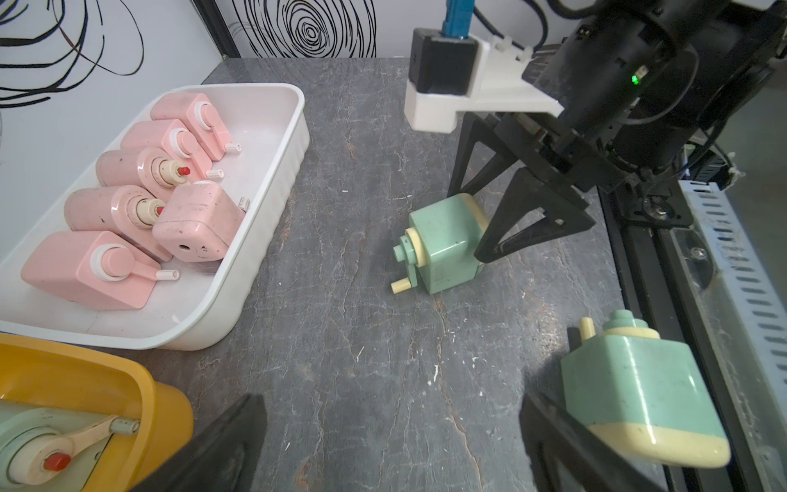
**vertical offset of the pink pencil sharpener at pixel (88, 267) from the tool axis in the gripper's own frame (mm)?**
43 down

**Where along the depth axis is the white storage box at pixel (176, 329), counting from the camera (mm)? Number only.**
220

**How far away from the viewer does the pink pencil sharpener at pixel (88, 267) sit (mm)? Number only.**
258

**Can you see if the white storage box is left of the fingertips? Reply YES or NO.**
YES.

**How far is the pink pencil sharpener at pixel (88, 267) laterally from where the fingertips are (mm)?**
284 left

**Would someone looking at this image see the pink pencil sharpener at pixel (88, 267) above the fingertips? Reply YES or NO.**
YES.

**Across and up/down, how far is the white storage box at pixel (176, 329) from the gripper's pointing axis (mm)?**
172 left and 65 down

